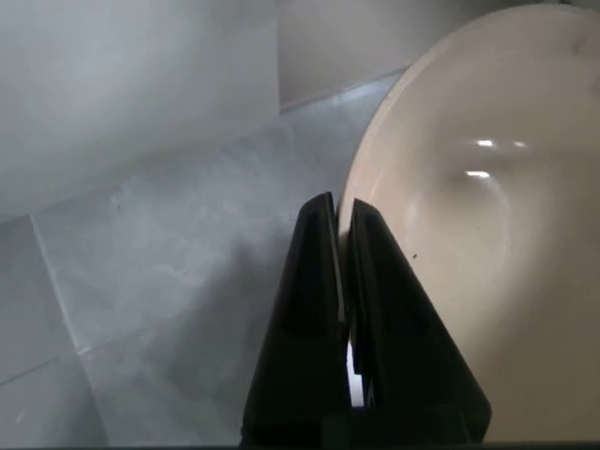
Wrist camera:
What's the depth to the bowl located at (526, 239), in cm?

16.2 cm.

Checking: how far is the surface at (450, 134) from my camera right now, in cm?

14.8 cm.

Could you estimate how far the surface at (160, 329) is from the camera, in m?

0.677 m.

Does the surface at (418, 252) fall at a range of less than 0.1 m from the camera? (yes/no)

No.

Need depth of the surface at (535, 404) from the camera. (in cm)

13.9 cm.

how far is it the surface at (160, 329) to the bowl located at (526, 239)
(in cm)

62.5 cm.

